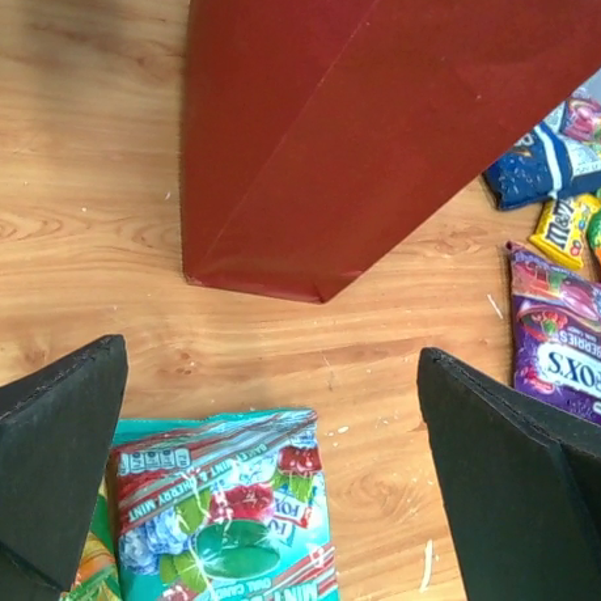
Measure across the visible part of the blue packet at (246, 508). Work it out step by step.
Real size: about 12.8 cm
Opposite edges: (118, 518), (327, 503)
Size in the image = sqrt((327 - 118)^2 + (518 - 503)^2) = 210 px
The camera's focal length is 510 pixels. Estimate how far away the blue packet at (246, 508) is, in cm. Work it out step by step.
Distance from the camera = focal length * real size / size in the image = 510 * 12.8 / 210 = 31.1 cm
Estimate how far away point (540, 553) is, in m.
0.081
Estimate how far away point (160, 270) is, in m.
0.367
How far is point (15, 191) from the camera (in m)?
0.349
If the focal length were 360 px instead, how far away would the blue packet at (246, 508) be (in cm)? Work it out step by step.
Distance from the camera = focal length * real size / size in the image = 360 * 12.8 / 210 = 21.9 cm
